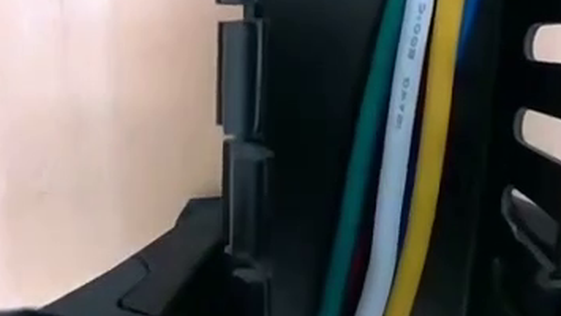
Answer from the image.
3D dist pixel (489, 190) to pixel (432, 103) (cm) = 2.1
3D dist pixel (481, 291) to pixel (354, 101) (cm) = 4.5
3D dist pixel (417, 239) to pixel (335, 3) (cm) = 4.6
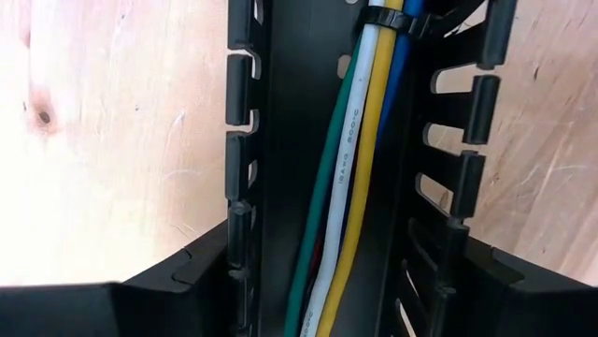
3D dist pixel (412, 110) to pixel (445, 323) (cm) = 5.8
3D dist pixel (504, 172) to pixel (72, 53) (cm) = 12.5
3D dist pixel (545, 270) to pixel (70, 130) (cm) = 12.8
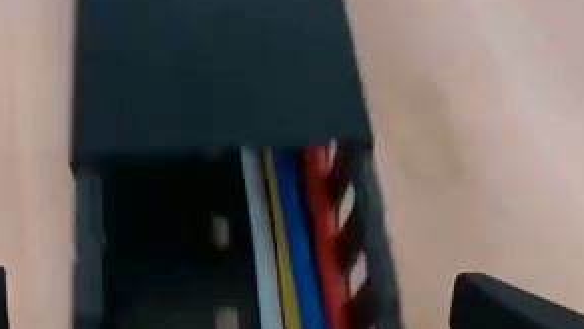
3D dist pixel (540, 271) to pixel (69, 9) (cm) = 14.2
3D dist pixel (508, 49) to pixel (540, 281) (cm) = 6.8
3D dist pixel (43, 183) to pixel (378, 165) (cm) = 8.4
